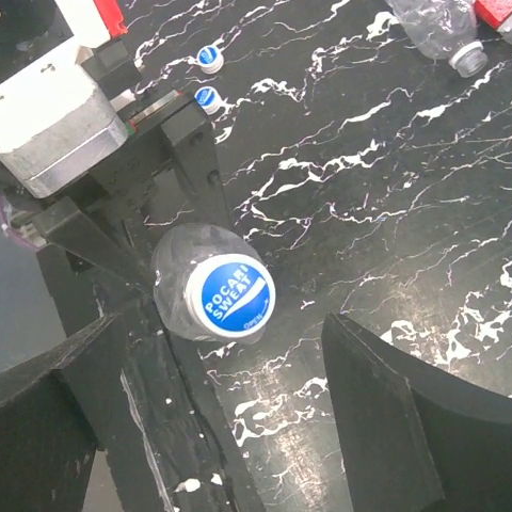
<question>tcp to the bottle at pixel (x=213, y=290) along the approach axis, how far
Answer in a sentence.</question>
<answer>Along the gripper's pointing direction, the bottle at pixel (x=213, y=290) lies ahead of the fingertips by 0.012 m.</answer>
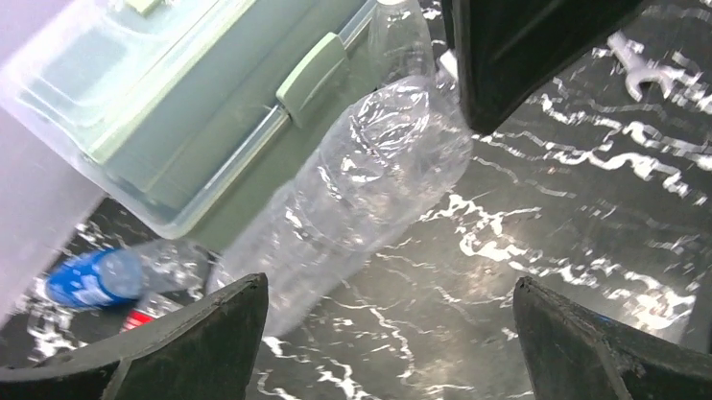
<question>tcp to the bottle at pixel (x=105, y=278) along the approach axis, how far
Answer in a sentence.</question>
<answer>Along the gripper's pointing direction, the bottle at pixel (x=105, y=278) lies ahead of the fingertips by 0.169 m.</answer>
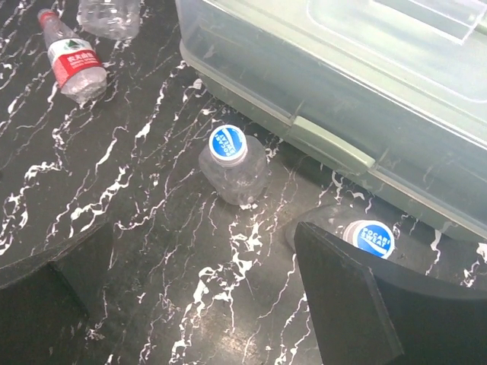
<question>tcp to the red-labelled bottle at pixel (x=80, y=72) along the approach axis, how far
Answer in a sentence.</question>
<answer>Along the gripper's pointing direction, the red-labelled bottle at pixel (x=80, y=72) lies ahead of the fingertips by 0.366 m.</answer>
